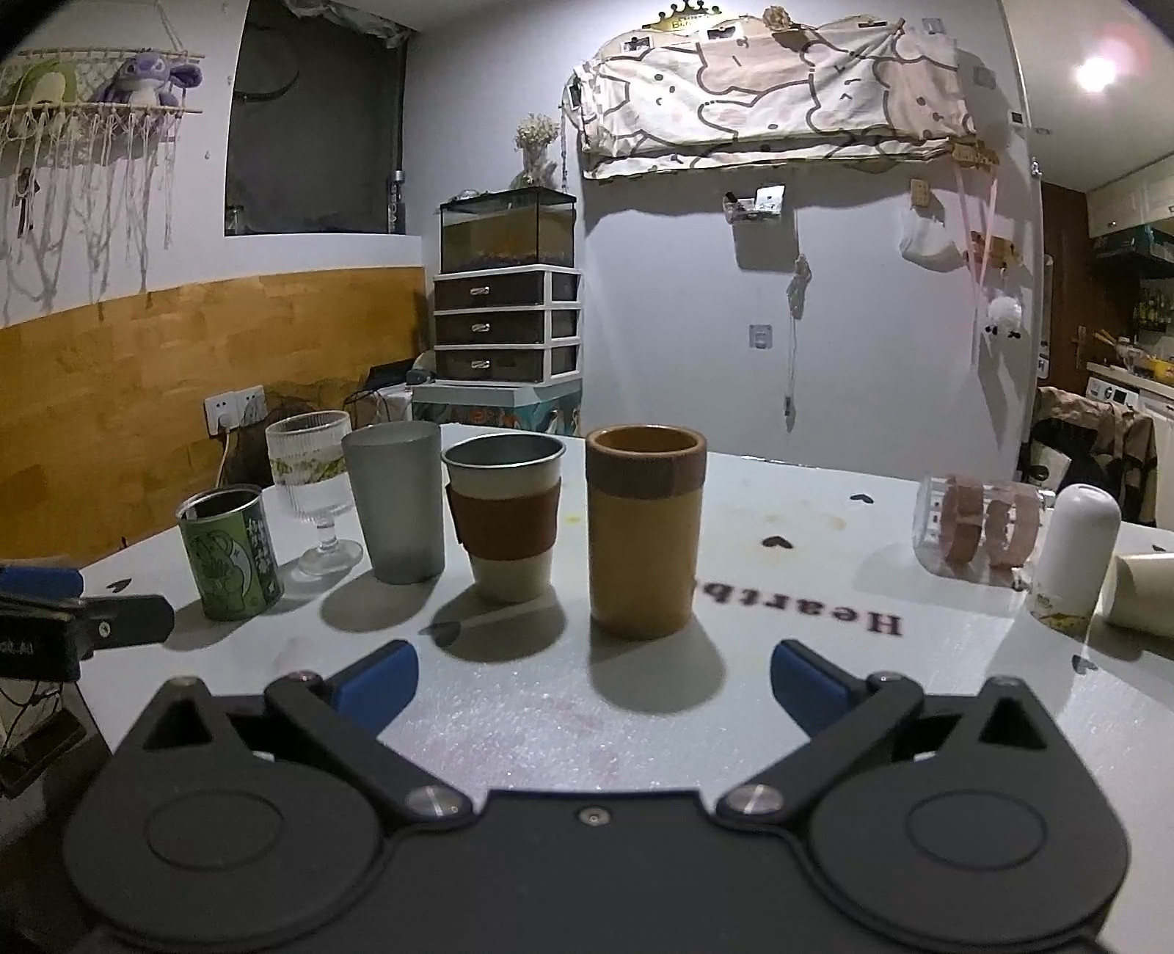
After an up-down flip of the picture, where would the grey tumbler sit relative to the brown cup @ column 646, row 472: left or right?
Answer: left
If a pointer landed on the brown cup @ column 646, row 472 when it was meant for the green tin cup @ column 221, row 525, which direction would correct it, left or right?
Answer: left
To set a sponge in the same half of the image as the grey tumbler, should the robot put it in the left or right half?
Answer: left
